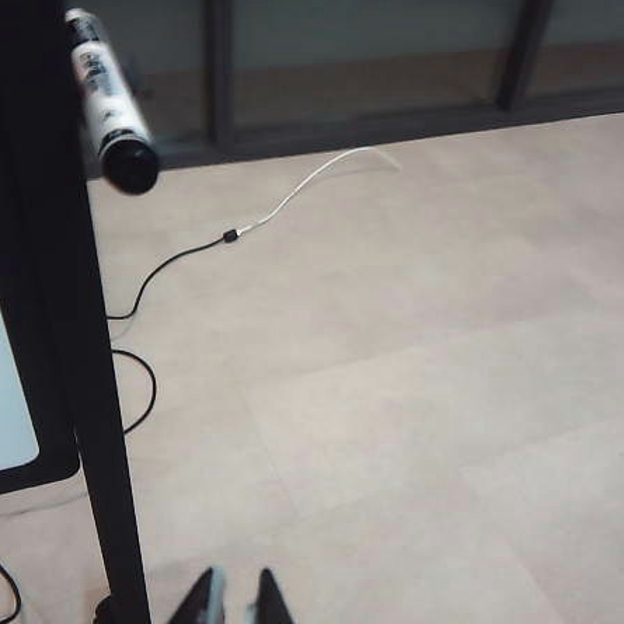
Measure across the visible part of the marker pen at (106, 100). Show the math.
Actual size ≈ 1.5 cm
Edge pixels: (83, 109), (132, 92)
Size in the image = sqrt((132 - 83)^2 + (109 - 92)^2) = 52 px
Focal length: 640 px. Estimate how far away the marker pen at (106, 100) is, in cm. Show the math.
Depth = focal length * actual size / size in the image = 640 * 1.5 / 52 = 18.5 cm
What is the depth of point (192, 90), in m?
1.877
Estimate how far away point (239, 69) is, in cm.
187.8
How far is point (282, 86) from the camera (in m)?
1.968
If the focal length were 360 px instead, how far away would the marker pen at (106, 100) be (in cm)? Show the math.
Depth = focal length * actual size / size in the image = 360 * 1.5 / 52 = 10.4 cm
